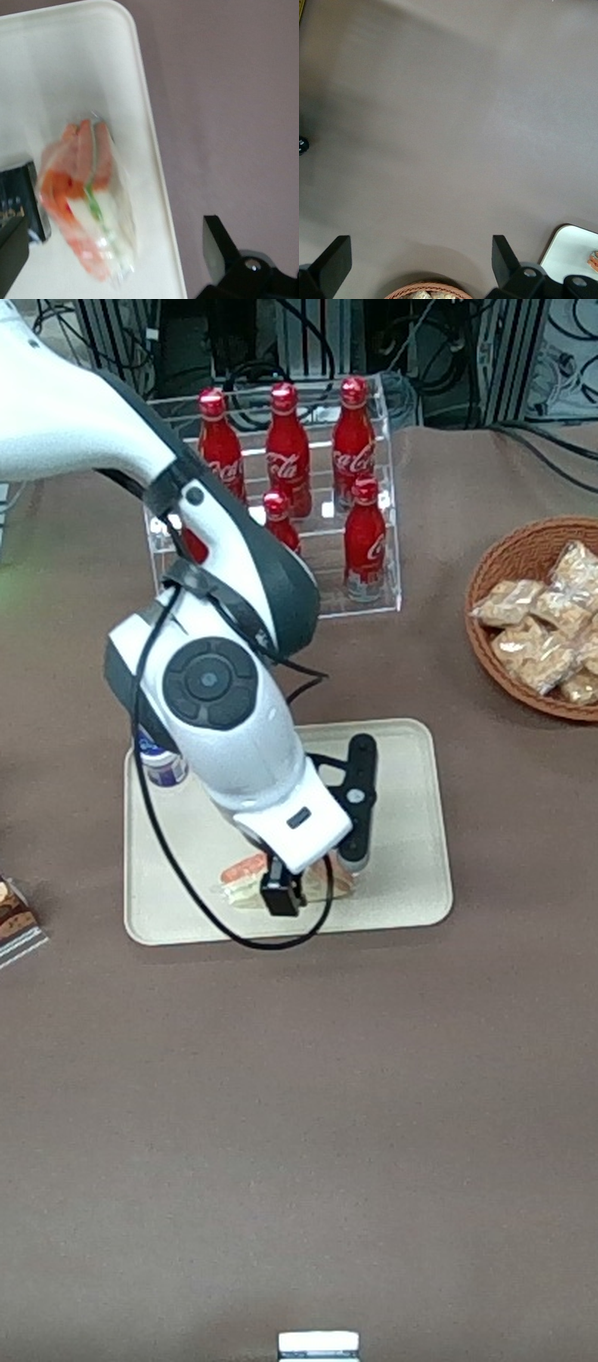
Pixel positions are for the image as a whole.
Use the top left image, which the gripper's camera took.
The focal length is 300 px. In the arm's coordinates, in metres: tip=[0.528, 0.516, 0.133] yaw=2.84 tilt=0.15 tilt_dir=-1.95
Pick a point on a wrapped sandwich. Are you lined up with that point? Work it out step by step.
Wrapped sandwich: pixel (88, 197)
Going straight down, the gripper lands at: (126, 173)
Error right in the image ≈ -0.021 m
Error up in the image ≈ 0.002 m
Image right, in the arm's axes = (cos(yaw), sin(yaw)) = (cos(2.84), sin(2.84)) = (-0.955, 0.297)
Image up, in the arm's axes = (-sin(yaw), cos(yaw)) = (-0.297, -0.955)
Move = error right · image right + error up · image up = -0.021 · (-0.955, 0.297) + 0.002 · (-0.297, -0.955) = (0.019, -0.008) m
Target = tip + move = (0.528, 0.516) + (0.019, -0.008) = (0.547, 0.508) m
Length of the move = √(0.019² + (-0.008)²) = 0.021 m
Lined up (within 0.02 m)? 0.021 ≥ 0.02, so no
